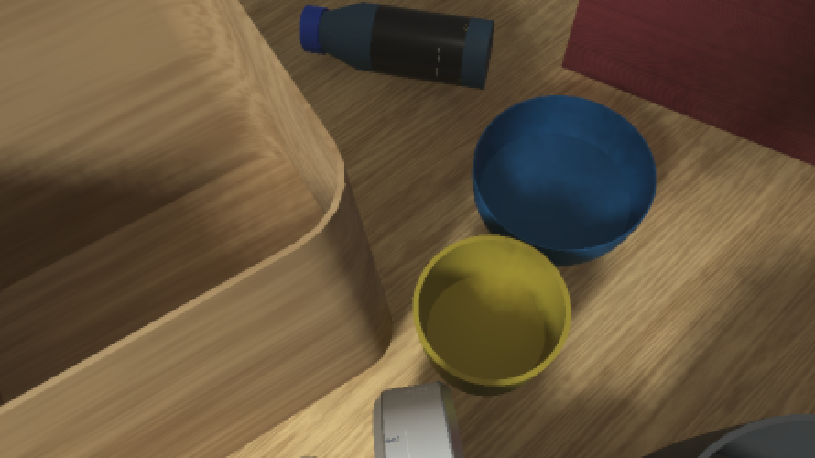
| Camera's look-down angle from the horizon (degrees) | 63 |
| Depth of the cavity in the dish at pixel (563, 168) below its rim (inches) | 1.2 |
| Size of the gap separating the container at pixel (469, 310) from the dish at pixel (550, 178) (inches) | 0.4 |
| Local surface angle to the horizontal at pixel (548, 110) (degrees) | 86 |
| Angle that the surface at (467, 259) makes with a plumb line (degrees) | 4 |
